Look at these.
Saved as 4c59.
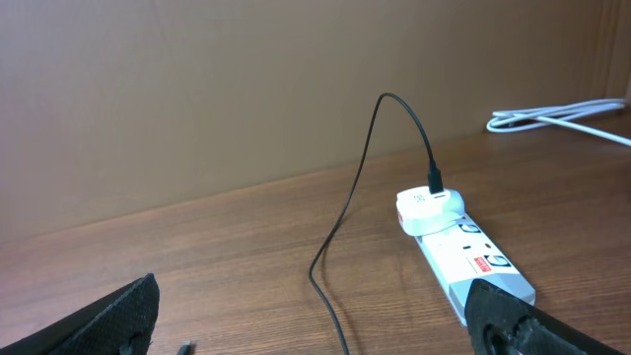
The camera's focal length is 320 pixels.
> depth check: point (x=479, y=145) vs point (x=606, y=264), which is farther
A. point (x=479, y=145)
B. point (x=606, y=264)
A.
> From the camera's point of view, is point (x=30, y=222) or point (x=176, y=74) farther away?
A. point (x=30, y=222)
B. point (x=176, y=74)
A.
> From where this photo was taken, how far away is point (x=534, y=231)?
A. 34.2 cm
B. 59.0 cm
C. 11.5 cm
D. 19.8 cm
A.
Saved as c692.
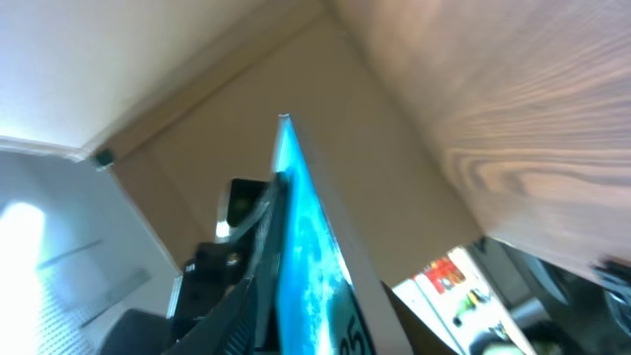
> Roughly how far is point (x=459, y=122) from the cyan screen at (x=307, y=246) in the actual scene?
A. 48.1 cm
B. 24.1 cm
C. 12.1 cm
A.
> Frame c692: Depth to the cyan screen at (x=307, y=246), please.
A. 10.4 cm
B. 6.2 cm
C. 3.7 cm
A.
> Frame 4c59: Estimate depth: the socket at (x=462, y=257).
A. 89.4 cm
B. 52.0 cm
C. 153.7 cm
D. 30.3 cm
D.
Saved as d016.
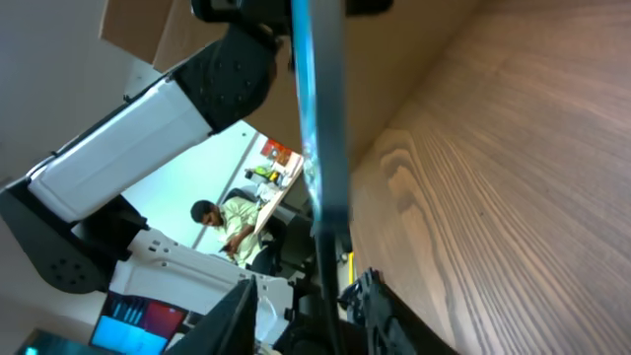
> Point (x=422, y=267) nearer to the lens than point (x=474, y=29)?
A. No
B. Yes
B.
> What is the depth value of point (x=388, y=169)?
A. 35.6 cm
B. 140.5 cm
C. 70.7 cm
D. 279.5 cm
C.
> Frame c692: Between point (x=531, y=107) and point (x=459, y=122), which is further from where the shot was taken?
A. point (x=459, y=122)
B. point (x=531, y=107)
A.
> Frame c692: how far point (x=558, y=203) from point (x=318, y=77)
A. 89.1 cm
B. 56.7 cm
B.
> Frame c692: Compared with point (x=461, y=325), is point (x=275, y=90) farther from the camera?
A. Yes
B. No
B.
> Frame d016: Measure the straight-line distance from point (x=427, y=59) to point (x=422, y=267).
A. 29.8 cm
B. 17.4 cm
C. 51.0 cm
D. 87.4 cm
C.
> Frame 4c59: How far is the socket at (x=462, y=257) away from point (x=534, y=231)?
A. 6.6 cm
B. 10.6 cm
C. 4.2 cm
B.
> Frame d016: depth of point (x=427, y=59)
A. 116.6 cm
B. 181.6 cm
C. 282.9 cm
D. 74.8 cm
D.
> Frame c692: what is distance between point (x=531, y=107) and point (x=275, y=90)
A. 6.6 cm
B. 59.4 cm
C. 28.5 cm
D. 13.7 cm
B.
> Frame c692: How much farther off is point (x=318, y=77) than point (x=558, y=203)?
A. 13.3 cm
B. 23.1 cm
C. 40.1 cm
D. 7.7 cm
C.
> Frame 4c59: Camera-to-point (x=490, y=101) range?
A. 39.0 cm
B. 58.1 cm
B.
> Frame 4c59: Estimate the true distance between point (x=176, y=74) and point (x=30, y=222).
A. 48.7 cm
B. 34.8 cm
A.
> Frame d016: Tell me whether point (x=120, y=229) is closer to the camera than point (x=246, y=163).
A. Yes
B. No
A.
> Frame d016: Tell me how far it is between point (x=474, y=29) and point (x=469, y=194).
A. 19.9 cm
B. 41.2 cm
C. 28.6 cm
B.
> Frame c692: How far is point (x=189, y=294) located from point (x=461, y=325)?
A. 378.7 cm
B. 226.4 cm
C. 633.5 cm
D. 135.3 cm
B.
